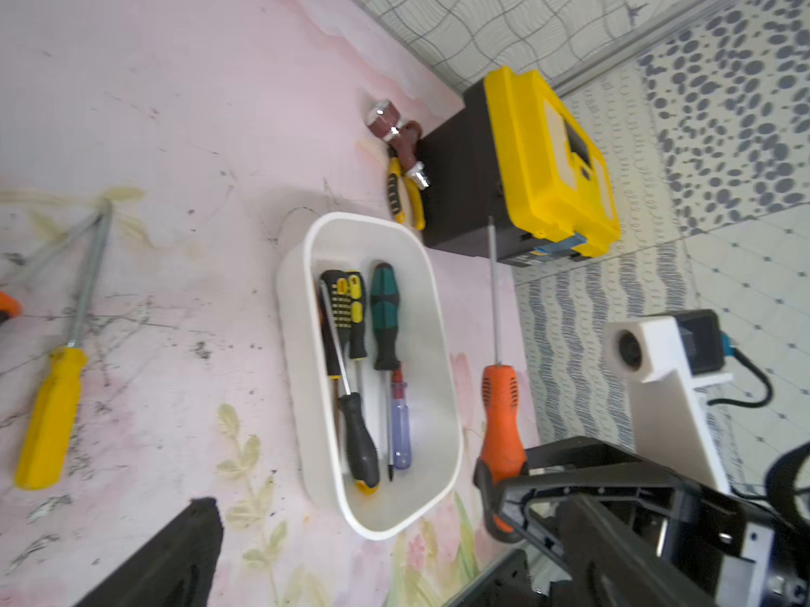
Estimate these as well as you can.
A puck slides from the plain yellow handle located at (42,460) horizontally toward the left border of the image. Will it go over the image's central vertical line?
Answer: No.
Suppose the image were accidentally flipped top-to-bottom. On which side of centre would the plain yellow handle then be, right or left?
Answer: Left.
